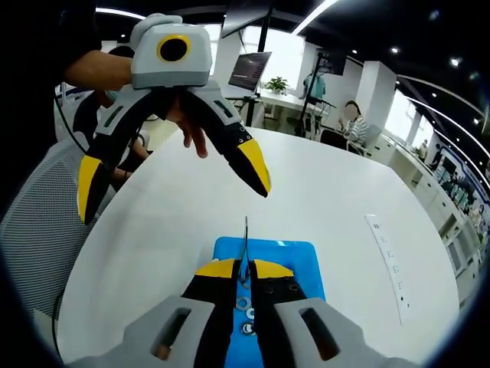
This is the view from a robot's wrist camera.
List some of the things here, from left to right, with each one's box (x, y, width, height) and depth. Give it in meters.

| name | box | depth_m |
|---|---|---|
| blue plastic tray | [213, 237, 113, 131] | 0.192 |
| computer monitor | [228, 52, 44, 40] | 0.680 |
| metal washer | [246, 307, 8, 13] | 0.147 |
| green potted plant | [266, 77, 23, 17] | 2.462 |
| gray mesh chair | [346, 125, 36, 31] | 1.579 |

